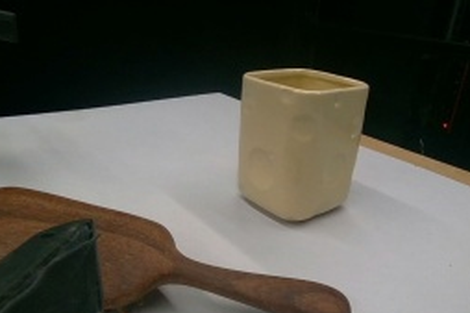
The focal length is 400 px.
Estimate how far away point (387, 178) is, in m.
0.44
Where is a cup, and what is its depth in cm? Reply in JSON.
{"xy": [300, 102], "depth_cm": 28.3}
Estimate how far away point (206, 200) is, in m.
0.37
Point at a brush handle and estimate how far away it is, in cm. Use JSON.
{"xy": [300, 300], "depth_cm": 21.9}
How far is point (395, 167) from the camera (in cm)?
47.2
